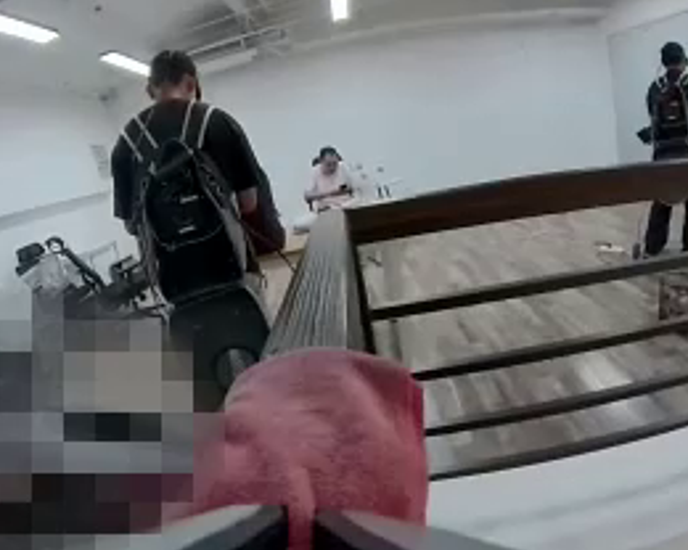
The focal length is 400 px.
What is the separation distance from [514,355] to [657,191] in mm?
473

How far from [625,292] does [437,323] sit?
1.217m

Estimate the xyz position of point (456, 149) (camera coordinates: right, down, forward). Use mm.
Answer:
(1593, -1778, 5590)

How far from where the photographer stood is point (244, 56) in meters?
5.116

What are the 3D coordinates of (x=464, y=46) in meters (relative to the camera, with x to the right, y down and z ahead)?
(1.724, -3.224, 5.305)

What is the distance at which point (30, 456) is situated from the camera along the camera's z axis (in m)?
0.126

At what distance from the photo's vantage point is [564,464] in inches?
40.88

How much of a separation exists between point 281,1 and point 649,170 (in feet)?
17.855

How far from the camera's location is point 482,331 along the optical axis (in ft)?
7.061

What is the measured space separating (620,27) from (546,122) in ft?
5.855

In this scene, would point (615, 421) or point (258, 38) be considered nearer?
point (615, 421)

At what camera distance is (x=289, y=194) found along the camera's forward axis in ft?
18.700

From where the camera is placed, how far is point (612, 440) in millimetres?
973

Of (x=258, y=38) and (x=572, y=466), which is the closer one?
(x=572, y=466)

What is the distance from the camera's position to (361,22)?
515.1cm

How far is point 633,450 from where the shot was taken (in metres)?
1.021

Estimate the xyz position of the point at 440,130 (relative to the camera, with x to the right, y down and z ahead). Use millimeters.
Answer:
(1365, -2026, 5543)

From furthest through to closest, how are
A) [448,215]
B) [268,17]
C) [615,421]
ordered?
[268,17] > [615,421] > [448,215]

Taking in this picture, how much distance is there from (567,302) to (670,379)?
148.3 centimetres

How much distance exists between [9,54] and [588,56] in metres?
7.354

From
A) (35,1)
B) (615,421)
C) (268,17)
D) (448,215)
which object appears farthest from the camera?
(268,17)

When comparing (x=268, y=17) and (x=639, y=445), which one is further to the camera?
(x=268, y=17)

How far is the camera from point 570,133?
18.017 feet
